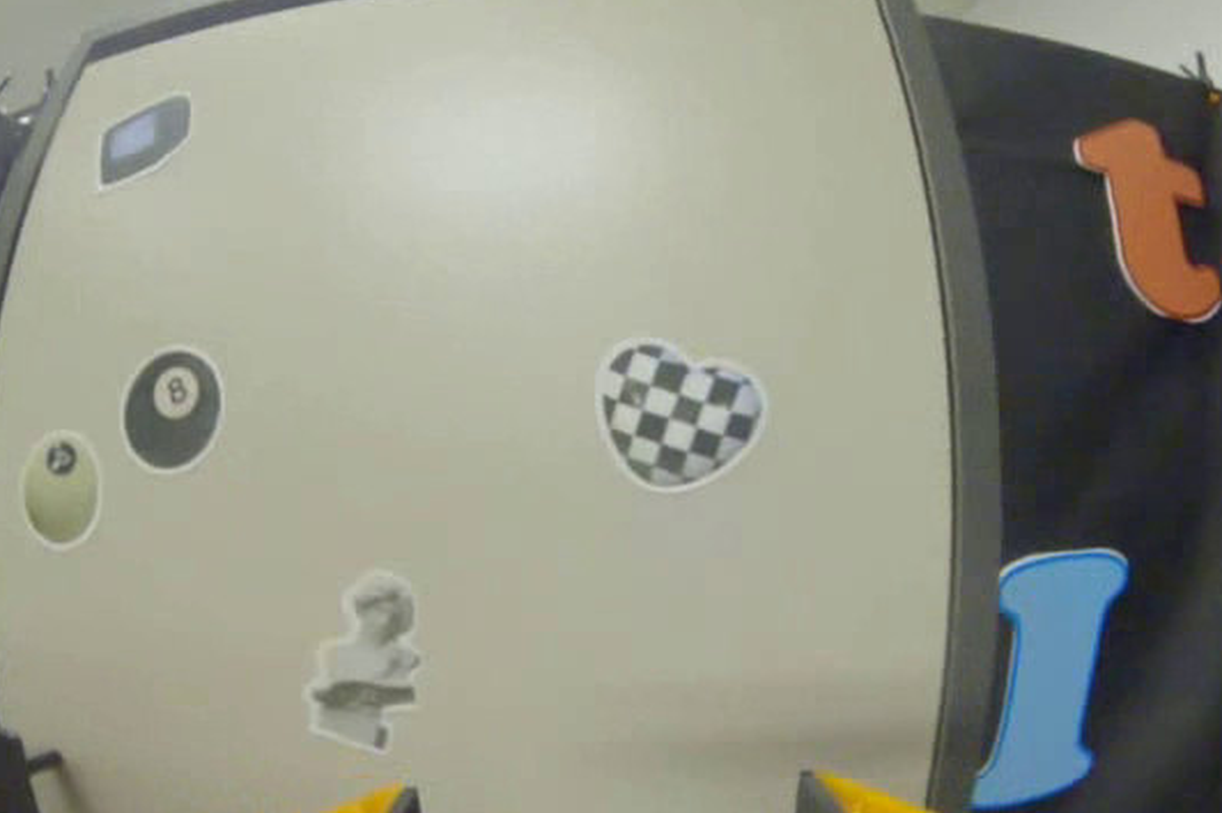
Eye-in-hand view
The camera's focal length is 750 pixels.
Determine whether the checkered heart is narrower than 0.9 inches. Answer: Nope.
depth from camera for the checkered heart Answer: 8.7 inches.
